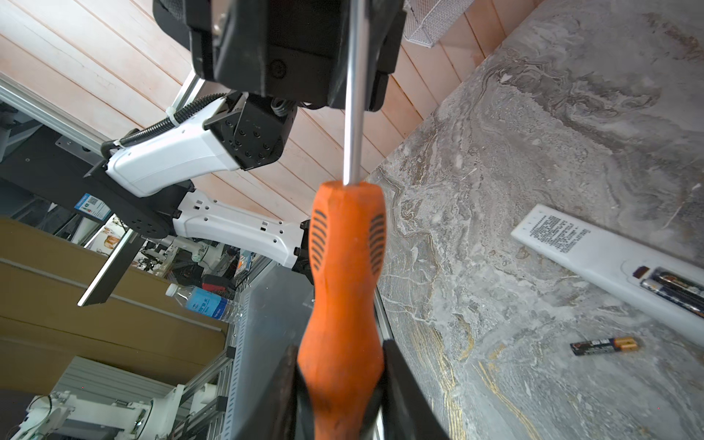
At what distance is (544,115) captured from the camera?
37.3cm

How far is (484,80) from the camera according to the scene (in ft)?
1.659

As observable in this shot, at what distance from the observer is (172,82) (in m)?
0.548

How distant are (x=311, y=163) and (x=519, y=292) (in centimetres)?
55.4

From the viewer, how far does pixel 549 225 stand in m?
0.285

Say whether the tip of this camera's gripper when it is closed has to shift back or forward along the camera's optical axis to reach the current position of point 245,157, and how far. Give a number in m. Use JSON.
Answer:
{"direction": "forward", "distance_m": 0.145}

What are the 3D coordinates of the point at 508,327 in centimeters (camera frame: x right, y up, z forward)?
(19.7, -11.9, 27.9)

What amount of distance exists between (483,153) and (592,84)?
5.88 inches

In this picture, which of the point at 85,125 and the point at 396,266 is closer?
the point at 396,266

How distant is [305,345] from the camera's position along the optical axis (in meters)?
0.074

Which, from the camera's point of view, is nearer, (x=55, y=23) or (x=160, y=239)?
(x=160, y=239)

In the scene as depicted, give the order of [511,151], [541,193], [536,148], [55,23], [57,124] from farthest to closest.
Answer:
[57,124], [55,23], [511,151], [536,148], [541,193]

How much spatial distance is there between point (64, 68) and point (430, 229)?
798 millimetres

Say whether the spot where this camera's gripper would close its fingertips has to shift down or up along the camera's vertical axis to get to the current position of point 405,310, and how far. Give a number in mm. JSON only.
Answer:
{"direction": "down", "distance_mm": 88}

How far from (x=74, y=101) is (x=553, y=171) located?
91.5 cm

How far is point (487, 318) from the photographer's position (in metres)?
0.299

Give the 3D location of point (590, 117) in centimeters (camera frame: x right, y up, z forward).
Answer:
(33.5, 12.1, 32.3)

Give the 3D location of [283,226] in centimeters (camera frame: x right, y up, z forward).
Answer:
(-8.9, -1.7, 41.7)

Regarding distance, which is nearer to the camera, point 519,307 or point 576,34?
point 519,307

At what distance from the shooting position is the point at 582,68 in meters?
0.365

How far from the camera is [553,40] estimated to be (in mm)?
427

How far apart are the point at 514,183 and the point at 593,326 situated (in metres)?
0.187

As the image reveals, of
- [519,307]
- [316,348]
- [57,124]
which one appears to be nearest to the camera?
[316,348]

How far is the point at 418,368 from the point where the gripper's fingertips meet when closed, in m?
0.295

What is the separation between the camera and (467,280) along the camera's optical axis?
338mm

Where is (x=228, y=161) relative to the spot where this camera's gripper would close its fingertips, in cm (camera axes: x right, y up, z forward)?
(-10.9, 10.3, 15.7)
